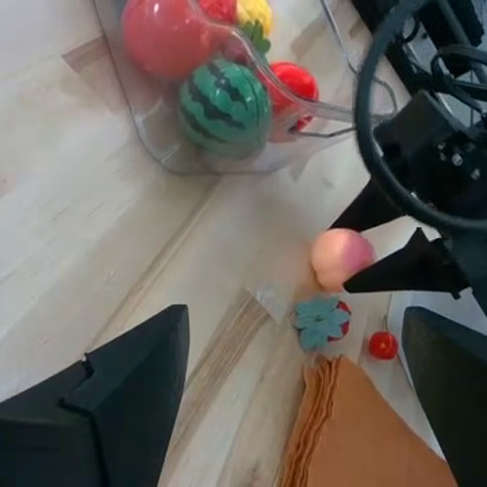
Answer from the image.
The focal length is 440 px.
Depth aside, aligning with the red cherry at column 382, row 342 needs a move of 0.087 metres to the right and 0.134 metres down.
Compared with the jaws, the striped watermelon at column 225, row 108 is off to the left.
Measured along the approach axis, the fingertips are short of the red cherry at column 382, row 342 by 0.205 metres.
To be level with the striped watermelon at column 225, row 108, the gripper must still advance 0.171 metres.
